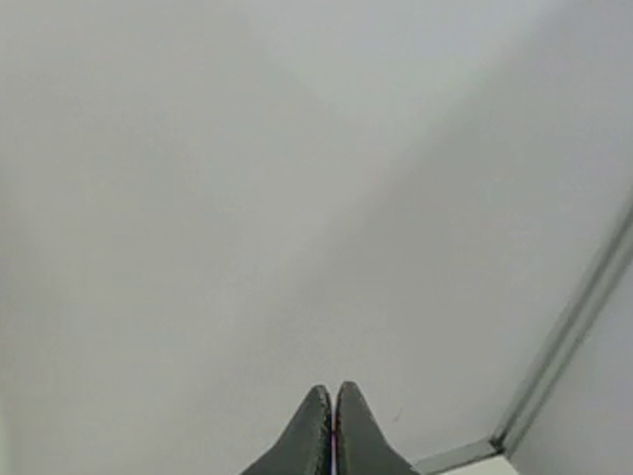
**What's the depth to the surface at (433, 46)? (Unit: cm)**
53.0

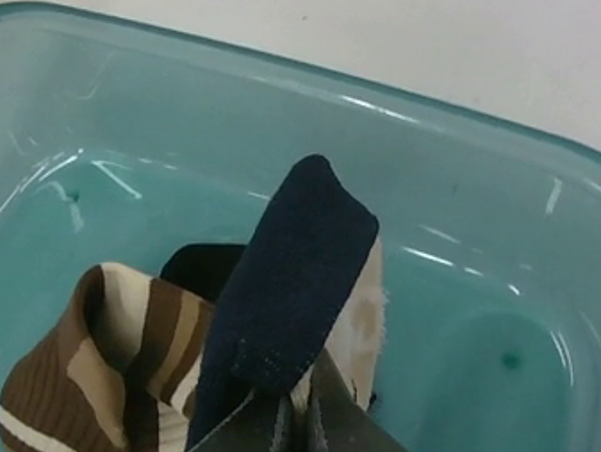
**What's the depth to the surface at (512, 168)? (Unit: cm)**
24.3

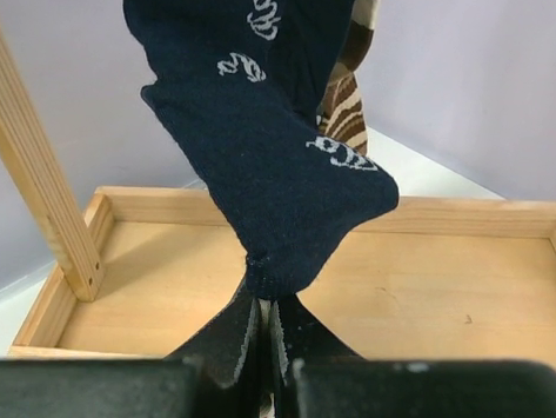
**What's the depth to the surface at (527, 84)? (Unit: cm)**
54.2

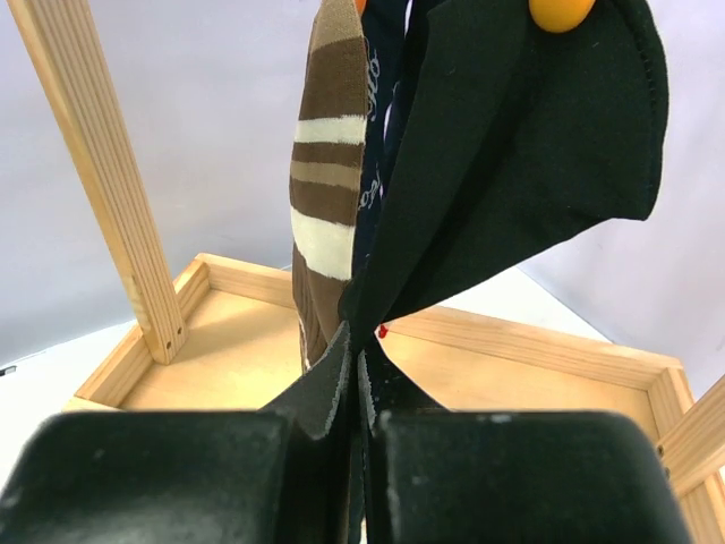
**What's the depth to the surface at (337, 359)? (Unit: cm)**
11.1

